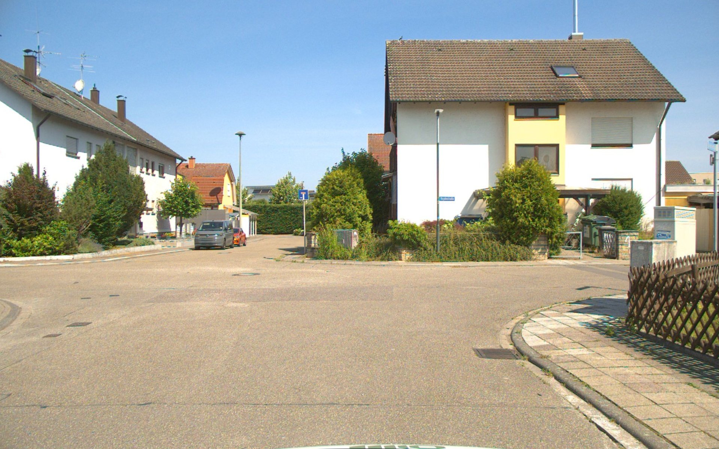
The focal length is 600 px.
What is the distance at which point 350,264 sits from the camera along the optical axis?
21.1m

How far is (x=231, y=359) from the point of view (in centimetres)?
675

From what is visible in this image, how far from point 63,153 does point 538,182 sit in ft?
77.6

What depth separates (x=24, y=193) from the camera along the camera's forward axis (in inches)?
975

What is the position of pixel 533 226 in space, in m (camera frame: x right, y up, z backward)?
(6.02, -0.19, -21.64)

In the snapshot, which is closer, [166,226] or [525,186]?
[525,186]

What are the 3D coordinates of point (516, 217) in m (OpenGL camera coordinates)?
(5.42, 0.10, -21.60)

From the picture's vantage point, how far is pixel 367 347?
7.35 meters

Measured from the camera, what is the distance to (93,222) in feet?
91.9

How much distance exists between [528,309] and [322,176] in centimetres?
2098

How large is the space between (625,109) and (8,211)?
27671mm

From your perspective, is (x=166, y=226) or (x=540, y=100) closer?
(x=540, y=100)

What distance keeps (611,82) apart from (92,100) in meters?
36.9

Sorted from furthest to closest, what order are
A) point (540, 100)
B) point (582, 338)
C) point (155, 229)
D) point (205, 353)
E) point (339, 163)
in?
1. point (155, 229)
2. point (339, 163)
3. point (540, 100)
4. point (582, 338)
5. point (205, 353)

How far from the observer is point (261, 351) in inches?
281

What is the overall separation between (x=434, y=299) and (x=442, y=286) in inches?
90.5

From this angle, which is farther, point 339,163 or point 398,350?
point 339,163

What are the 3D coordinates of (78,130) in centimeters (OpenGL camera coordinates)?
(-1554, 468, -3271)

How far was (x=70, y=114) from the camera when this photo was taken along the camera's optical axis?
31566mm

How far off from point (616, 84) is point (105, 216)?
1004 inches

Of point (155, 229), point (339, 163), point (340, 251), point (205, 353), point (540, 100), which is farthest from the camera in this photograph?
point (155, 229)

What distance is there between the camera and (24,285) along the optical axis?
14894 mm

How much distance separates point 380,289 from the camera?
1303cm
